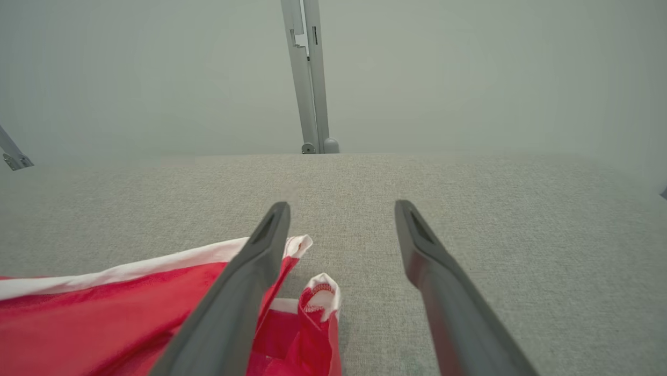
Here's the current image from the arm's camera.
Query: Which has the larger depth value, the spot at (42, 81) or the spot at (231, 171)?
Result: spot at (42, 81)
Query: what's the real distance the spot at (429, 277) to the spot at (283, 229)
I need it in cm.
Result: 5.1
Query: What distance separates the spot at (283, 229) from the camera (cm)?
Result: 9.6
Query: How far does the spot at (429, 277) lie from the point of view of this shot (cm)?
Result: 7.7
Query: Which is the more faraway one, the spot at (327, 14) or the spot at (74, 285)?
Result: spot at (327, 14)
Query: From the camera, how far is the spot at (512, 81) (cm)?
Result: 56.8
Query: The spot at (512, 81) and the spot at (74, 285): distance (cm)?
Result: 75.6
